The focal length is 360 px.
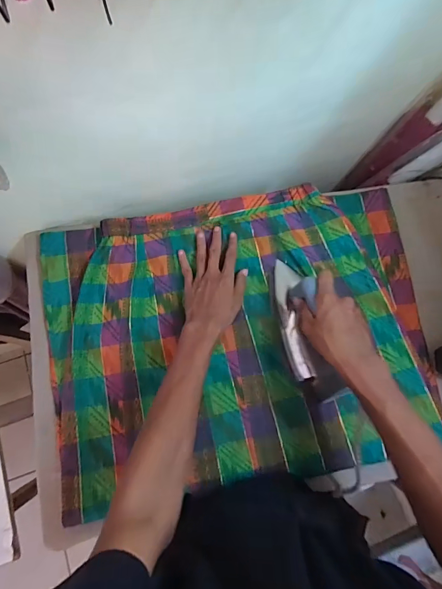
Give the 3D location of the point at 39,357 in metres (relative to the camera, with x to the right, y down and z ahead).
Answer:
(-0.286, 0.099, 0.556)

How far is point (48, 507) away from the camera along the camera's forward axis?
0.507 metres

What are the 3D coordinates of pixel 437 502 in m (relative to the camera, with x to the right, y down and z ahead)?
(0.202, 0.195, 0.380)

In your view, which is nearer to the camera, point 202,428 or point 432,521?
point 432,521

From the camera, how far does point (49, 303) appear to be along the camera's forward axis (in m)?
0.569

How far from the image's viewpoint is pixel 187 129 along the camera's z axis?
0.527 meters

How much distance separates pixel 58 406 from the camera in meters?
0.532

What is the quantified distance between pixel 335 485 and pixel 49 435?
0.427 m

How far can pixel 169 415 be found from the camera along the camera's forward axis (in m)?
0.423

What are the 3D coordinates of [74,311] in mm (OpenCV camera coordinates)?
(-238, 27, 570)

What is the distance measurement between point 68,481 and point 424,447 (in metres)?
0.439

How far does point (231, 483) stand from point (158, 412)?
0.637 feet

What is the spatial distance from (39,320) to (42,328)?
1.6 centimetres

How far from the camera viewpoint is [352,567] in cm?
35.2

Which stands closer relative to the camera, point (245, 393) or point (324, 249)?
point (245, 393)

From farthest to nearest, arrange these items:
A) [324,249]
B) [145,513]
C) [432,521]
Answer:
[324,249], [432,521], [145,513]

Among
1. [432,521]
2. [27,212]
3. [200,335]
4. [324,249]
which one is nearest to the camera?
[432,521]

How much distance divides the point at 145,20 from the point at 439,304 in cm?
62.3

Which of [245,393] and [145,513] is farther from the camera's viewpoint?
[245,393]

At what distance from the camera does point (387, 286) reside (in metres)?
0.640

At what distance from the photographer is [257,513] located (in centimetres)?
44.3

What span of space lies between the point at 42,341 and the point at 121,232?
218 mm

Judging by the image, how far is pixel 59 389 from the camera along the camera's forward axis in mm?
540
